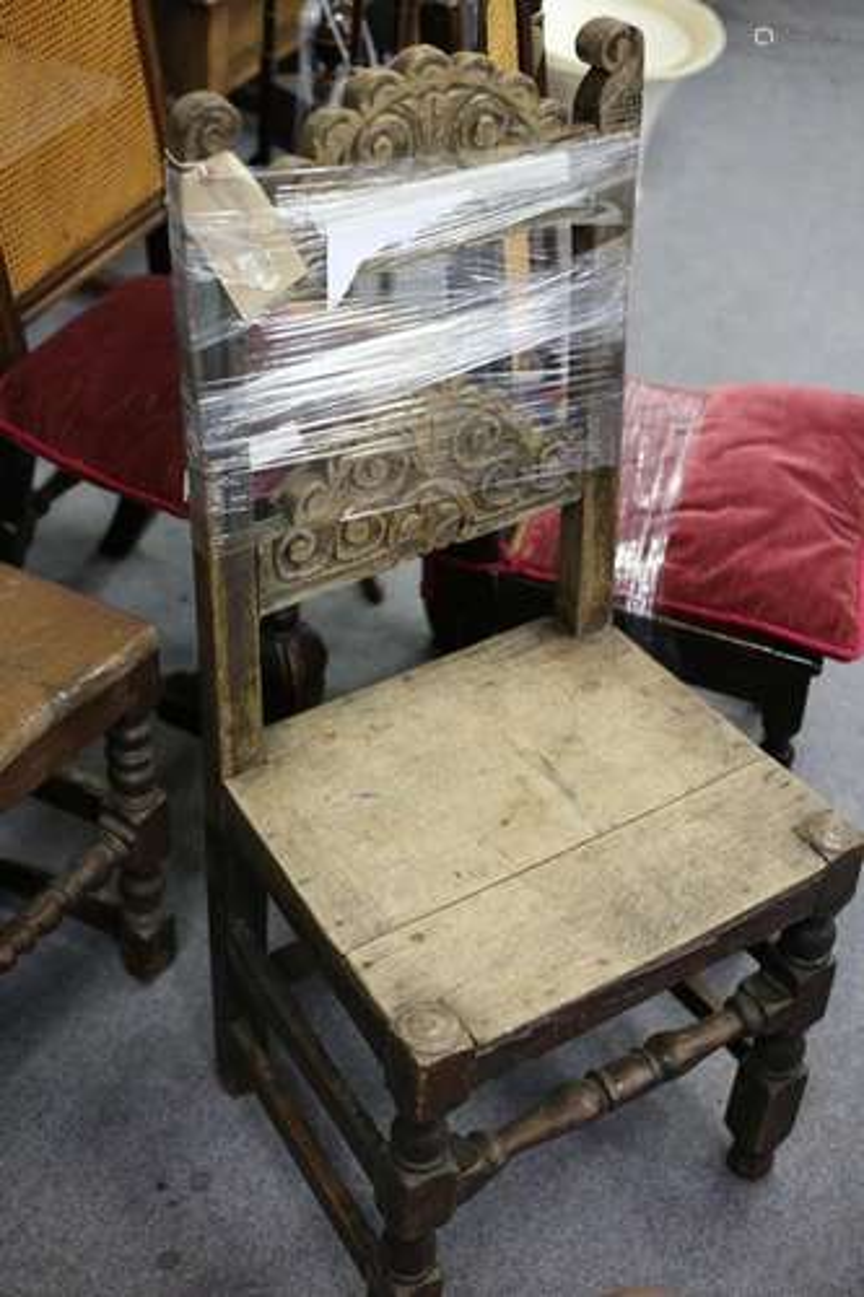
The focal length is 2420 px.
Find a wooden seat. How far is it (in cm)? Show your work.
Location: (525, 826)
Opposite edges: (255, 831), (836, 826)
Span in pixels = sqrt((836 - 255)**2 + (831 - 826)**2) = 581 px
Actual span ~ 50.0 cm
Distance = focal length * actual span / span in pixels = 2420 * 50.0 / 581 = 208.3 cm
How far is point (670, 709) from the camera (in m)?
2.200
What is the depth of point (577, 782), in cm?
212.6
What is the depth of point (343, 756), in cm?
213.7
